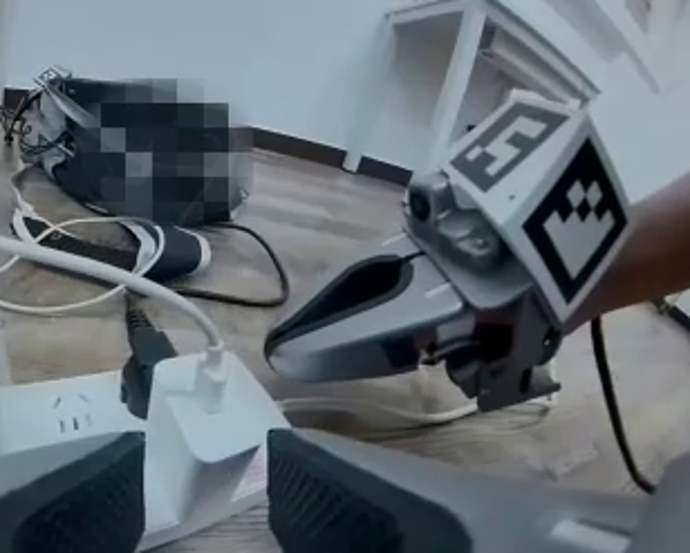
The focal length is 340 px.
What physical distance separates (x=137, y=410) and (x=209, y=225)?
1.123ft

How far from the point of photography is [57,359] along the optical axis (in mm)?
159

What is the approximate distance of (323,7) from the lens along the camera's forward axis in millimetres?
1231

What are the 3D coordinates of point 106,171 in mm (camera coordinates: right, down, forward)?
(-288, -138, 339)

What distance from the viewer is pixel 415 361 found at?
6.74 inches

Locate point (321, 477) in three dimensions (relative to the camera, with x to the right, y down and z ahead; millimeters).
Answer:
(-3, 47, 75)

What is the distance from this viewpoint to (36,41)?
0.78m

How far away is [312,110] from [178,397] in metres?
1.53

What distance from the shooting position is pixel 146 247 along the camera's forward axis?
0.806 ft

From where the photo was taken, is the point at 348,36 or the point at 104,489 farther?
the point at 348,36

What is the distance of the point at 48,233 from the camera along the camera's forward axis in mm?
234

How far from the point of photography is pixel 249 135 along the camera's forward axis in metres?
1.35

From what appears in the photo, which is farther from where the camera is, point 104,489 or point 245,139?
point 245,139

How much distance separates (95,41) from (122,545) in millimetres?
1557

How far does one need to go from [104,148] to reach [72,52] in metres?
1.15

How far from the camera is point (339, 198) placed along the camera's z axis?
932 millimetres

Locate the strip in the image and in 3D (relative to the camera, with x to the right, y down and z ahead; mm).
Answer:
(21,428), at (-132, 71, 93)

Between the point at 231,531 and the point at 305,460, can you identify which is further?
the point at 231,531
